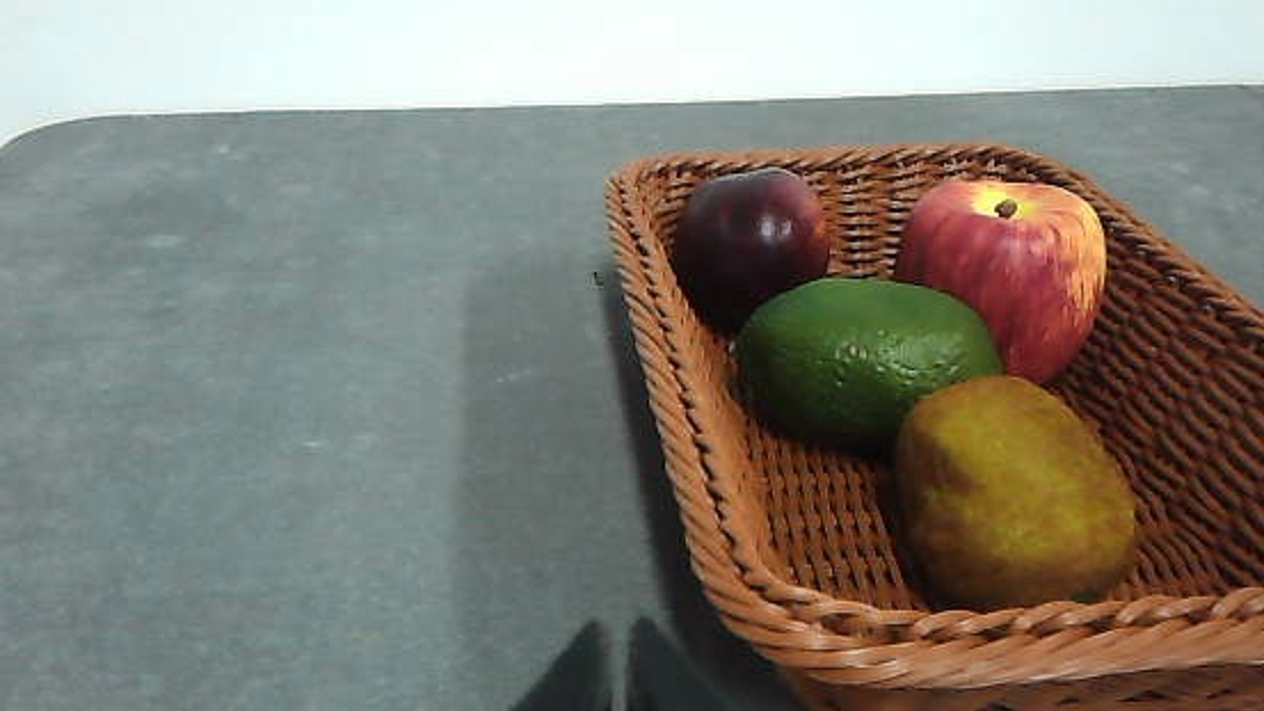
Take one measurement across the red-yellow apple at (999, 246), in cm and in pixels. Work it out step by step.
Physical size ≈ 7.2 cm
Endpoints: (931, 188), (1092, 326)
Size in the image = √((1092 − 931)² + (326 − 188)²) = 212 px
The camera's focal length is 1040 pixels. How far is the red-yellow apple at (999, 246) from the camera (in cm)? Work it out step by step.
Depth = focal length × physical size / size in the image = 1040 × 7.2 / 212 = 35.3 cm
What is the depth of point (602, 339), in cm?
43.3
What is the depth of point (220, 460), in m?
0.356
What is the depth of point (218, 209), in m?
0.546
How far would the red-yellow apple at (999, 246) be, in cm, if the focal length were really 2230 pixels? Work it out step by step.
Depth = focal length × physical size / size in the image = 2230 × 7.2 / 212 = 75.7 cm
